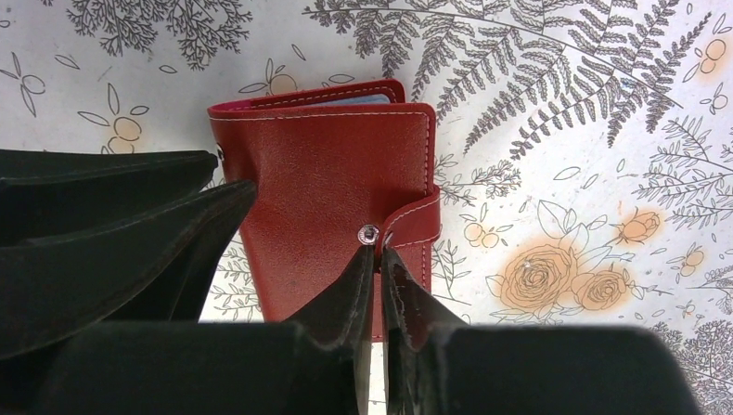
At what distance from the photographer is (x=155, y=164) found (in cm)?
12.5

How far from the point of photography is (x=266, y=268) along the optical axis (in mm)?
166

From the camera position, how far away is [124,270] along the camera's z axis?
0.082 m

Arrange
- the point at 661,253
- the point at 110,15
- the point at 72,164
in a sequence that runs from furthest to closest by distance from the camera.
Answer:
1. the point at 661,253
2. the point at 110,15
3. the point at 72,164

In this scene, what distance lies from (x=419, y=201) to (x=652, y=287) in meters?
0.159

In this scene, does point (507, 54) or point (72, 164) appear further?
point (507, 54)

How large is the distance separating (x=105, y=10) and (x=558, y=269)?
220 millimetres

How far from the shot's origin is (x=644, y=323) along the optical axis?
0.226 m

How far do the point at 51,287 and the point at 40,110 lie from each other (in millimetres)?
116

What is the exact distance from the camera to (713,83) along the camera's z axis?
0.167 m

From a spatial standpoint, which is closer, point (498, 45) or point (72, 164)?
point (72, 164)

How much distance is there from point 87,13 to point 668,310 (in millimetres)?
308

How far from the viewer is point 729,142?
0.180 m

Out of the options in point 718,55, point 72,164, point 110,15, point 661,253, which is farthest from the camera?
point 661,253

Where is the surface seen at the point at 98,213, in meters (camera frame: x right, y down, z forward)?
(-0.074, 0.002, 0.113)

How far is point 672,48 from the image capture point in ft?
0.520

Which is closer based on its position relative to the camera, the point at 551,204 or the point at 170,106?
the point at 170,106

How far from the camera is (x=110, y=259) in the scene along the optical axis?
82 millimetres

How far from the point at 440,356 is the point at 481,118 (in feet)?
0.462

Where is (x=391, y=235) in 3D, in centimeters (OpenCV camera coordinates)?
(0.9, 1.0, 14.8)

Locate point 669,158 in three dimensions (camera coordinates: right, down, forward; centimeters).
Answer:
(14.1, -2.3, 18.0)

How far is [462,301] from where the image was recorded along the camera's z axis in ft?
0.671

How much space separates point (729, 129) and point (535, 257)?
4.12 inches
